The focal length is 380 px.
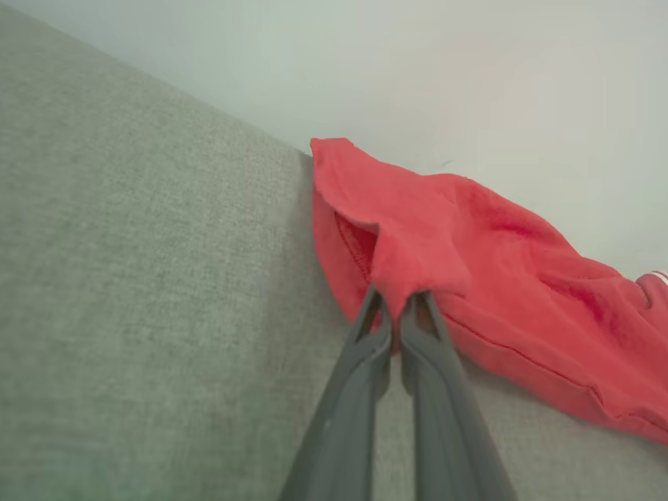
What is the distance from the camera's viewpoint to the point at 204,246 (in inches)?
5.32

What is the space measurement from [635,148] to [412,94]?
12.23 inches

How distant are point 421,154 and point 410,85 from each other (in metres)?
0.078

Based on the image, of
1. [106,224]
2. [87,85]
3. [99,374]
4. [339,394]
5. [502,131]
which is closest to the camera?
[339,394]

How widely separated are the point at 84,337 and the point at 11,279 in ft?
0.073

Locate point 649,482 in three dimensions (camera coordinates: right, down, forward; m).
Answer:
(0.184, 0.137, 0.179)

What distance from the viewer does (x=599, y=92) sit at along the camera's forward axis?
382 mm

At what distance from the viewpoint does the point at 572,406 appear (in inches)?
7.43

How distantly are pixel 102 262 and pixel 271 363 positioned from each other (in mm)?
55

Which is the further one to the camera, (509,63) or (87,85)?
(509,63)

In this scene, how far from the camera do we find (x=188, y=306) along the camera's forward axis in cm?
11.5

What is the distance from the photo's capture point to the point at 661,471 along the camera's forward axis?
19.2 cm

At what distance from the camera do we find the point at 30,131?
13.3 cm

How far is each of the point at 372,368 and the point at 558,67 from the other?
425mm

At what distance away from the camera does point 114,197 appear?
130 mm

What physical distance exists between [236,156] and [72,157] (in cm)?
7.0

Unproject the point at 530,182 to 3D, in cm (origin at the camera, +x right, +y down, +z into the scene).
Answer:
(25.5, -9.0, 45.8)

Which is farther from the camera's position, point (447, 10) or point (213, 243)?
point (447, 10)

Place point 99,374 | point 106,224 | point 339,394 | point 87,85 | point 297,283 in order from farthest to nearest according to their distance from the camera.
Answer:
1. point 87,85
2. point 297,283
3. point 106,224
4. point 99,374
5. point 339,394

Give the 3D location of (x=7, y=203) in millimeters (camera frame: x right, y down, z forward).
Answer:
(-87, -12, 110)

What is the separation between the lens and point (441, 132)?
408mm

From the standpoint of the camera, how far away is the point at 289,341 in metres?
0.125

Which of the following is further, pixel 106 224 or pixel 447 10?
pixel 447 10
